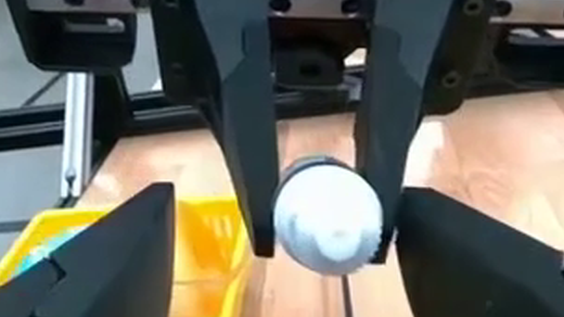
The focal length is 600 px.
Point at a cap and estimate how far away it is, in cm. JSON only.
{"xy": [325, 214], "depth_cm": 9.1}
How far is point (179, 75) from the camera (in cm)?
17.0
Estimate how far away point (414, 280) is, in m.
0.096
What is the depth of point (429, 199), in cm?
9.5
